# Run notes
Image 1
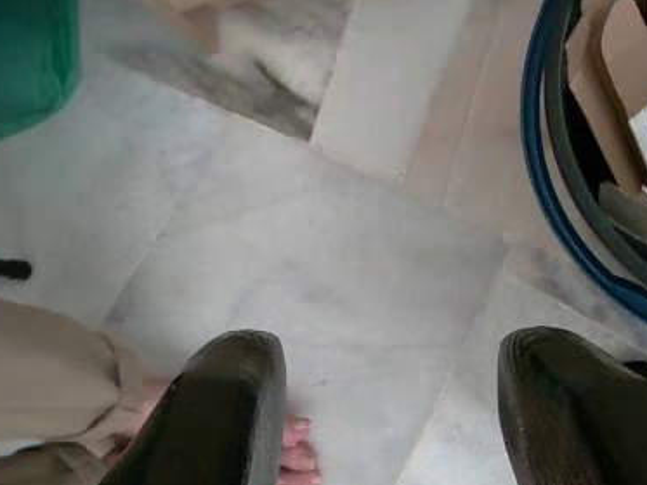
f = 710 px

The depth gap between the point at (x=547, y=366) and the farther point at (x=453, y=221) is 58.2 centimetres.
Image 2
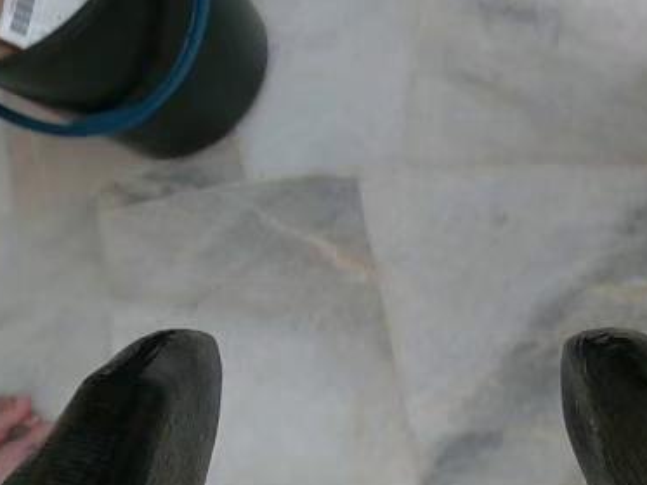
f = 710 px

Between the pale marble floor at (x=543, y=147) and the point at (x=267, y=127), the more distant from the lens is the point at (x=267, y=127).
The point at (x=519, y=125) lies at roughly 72.6 centimetres from the camera.
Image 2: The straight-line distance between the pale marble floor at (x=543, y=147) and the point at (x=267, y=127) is 31.1 centimetres.
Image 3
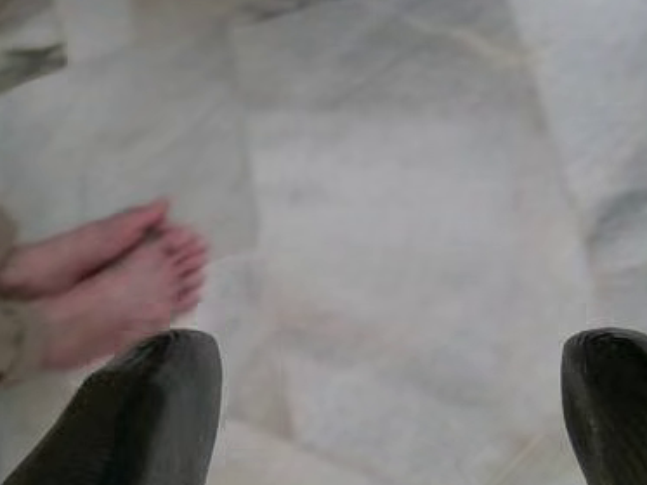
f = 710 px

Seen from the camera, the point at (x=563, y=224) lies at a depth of 69.8 centimetres.
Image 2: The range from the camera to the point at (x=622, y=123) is 69.3 centimetres.
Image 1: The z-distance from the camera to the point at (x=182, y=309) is 73.9 centimetres.
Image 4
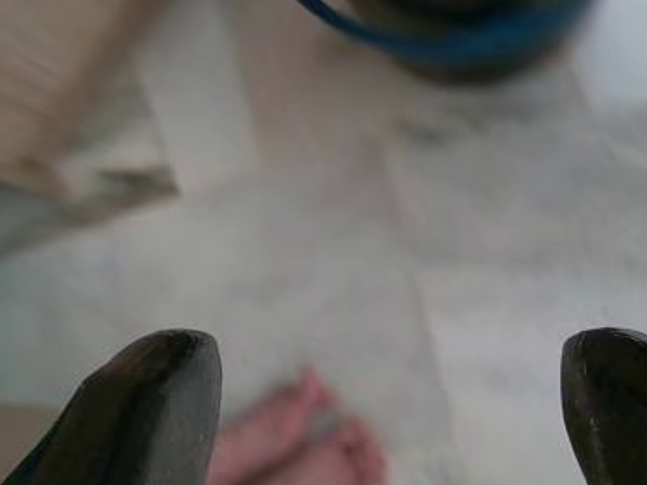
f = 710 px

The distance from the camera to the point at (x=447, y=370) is 66.8 centimetres.
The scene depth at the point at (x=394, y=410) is 67.5 centimetres.
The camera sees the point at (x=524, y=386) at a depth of 64.2 centimetres.
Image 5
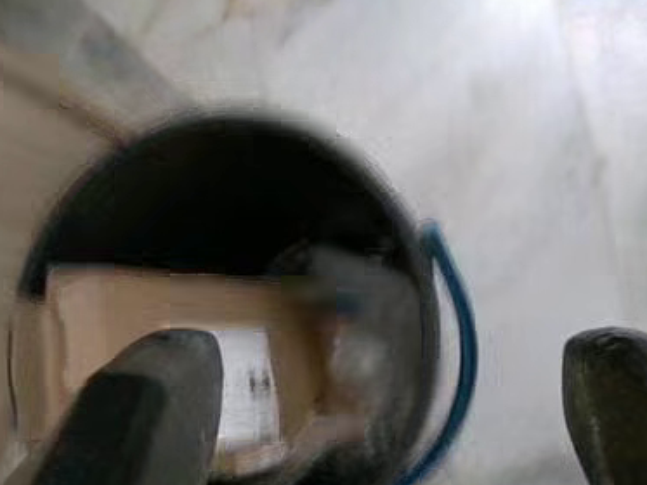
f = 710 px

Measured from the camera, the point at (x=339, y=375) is 60.4 centimetres away.
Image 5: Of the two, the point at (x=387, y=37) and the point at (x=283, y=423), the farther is the point at (x=387, y=37).
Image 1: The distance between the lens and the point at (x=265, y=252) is 71.5 centimetres.
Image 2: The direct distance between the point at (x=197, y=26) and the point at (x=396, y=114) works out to 23.7 centimetres.
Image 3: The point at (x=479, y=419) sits 65.9 centimetres from the camera.
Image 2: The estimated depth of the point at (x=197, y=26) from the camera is 64.5 centimetres.
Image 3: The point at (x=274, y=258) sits 79.1 centimetres from the camera.
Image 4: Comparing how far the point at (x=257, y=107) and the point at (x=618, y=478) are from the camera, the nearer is the point at (x=618, y=478).
